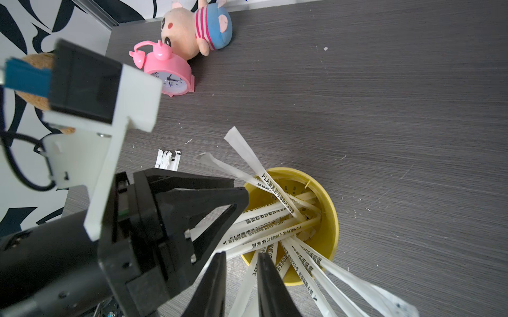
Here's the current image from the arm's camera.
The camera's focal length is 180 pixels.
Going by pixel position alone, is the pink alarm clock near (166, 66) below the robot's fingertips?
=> No.
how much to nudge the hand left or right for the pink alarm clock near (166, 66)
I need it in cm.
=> To line the gripper up with the pink alarm clock near (166, 66), it needs to move 16.5 centimeters left.
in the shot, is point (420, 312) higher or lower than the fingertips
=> In the shot, point (420, 312) appears lower than the fingertips.
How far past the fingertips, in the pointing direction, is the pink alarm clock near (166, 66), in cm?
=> The fingertips would come level with the pink alarm clock near (166, 66) after a forward move of 34.8 centimeters.
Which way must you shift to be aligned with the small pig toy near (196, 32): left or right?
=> From the hand's current position, the small pig toy near (196, 32) is to the left.
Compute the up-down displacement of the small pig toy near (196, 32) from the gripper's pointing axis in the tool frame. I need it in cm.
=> In the gripper's frame, the small pig toy near (196, 32) sits relative to its pointing line, up or down, at 14.7 centimeters up.
